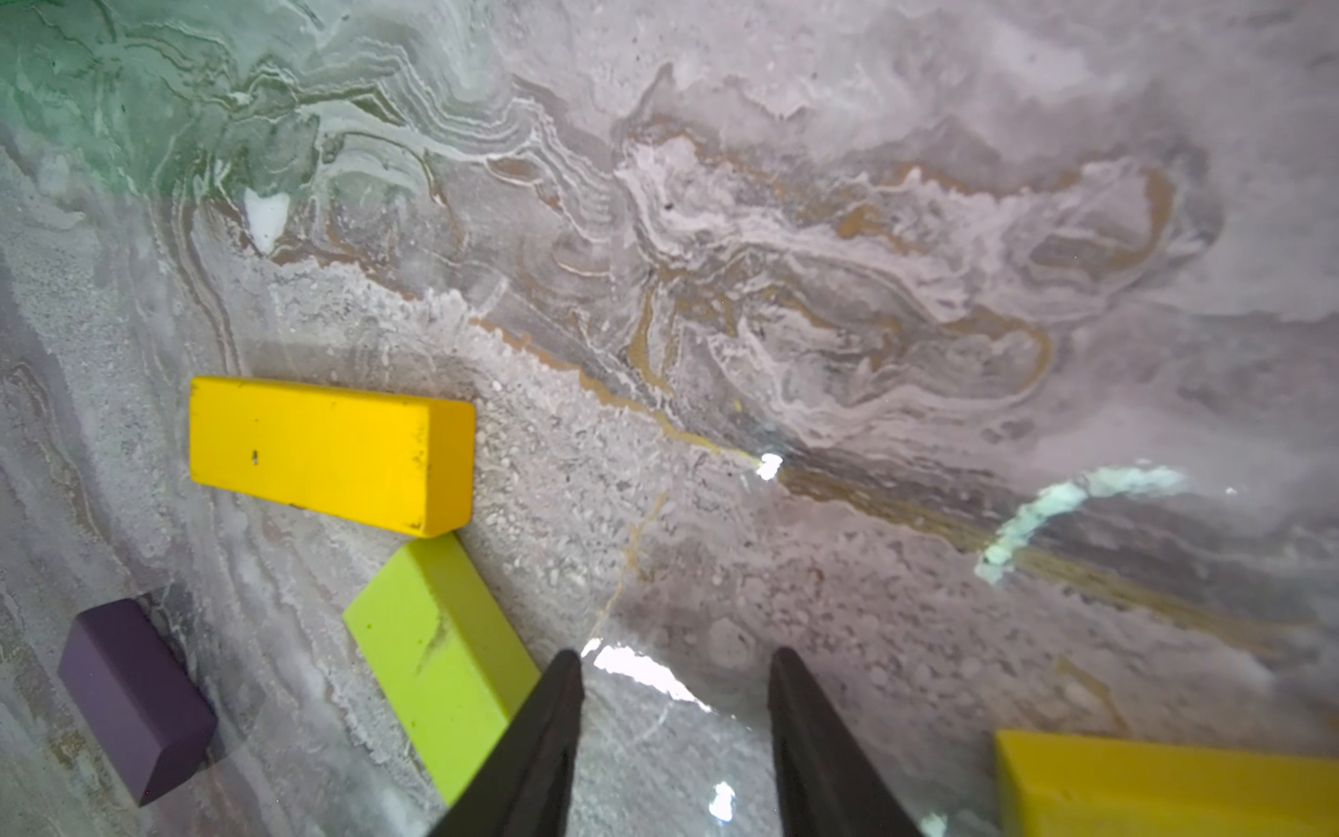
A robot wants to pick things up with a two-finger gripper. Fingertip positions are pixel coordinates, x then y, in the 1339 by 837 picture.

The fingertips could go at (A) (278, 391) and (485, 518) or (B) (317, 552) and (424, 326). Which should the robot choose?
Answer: B

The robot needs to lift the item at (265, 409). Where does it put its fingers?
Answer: [[347, 556], [453, 335]]

